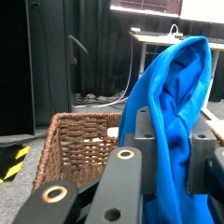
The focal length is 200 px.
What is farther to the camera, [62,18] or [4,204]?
[62,18]

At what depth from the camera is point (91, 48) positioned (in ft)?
6.503

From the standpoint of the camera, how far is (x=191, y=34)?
72.85 inches

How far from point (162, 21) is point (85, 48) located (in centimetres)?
76.1

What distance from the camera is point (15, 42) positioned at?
1.137 meters

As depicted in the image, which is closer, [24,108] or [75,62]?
[24,108]

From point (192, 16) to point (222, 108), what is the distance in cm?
110.5

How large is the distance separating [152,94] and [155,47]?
1.967 meters

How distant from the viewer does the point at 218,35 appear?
1.881m

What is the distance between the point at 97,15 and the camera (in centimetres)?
183.5

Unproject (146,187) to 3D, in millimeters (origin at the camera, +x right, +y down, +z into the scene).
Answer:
(14, 30, 80)

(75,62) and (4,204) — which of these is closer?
(4,204)

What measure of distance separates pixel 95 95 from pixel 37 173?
2004 mm

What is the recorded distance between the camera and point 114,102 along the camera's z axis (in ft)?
6.947

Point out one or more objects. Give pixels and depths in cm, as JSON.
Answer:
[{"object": "blue cloth", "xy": [175, 102], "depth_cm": 9.6}, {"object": "basket", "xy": [74, 144], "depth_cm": 37.5}]

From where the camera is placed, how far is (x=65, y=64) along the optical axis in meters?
1.383

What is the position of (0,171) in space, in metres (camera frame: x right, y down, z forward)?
(-0.621, 0.336, 1.260)

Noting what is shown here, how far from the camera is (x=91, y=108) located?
79.02 inches
